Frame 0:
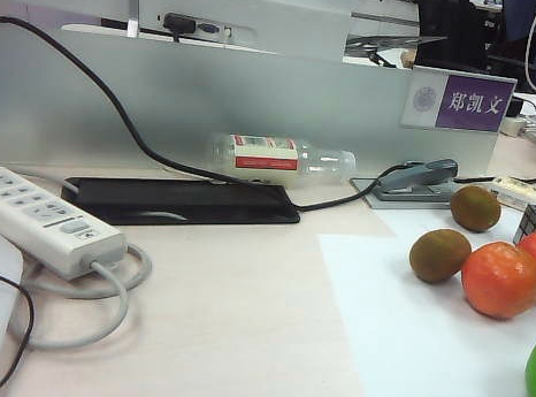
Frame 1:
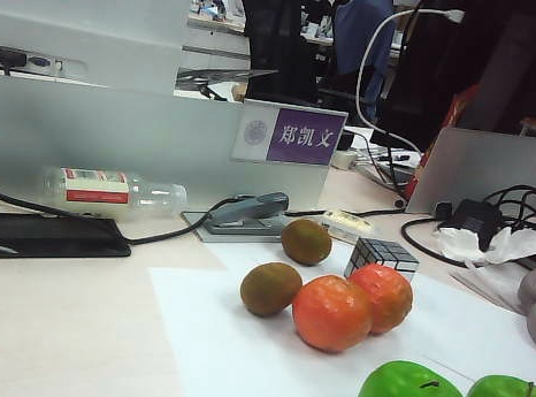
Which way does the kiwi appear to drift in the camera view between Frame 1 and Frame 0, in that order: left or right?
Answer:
Right
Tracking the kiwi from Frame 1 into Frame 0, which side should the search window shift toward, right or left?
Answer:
Right
